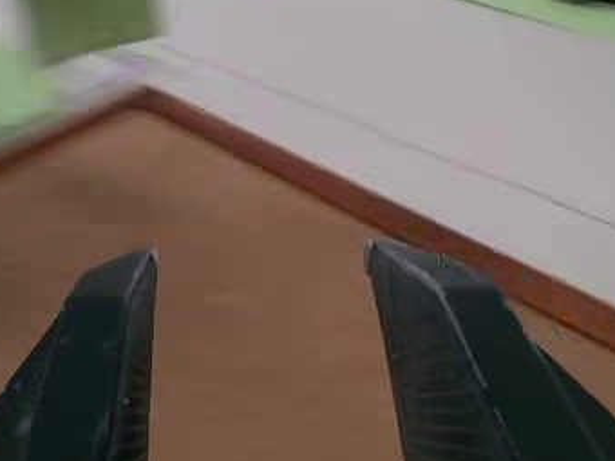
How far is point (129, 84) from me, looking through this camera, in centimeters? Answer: 39 cm.
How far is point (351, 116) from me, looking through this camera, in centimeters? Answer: 37 cm.
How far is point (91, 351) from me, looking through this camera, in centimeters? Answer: 7 cm.
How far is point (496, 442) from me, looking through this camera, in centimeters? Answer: 7 cm.
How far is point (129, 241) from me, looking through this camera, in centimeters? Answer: 29 cm.
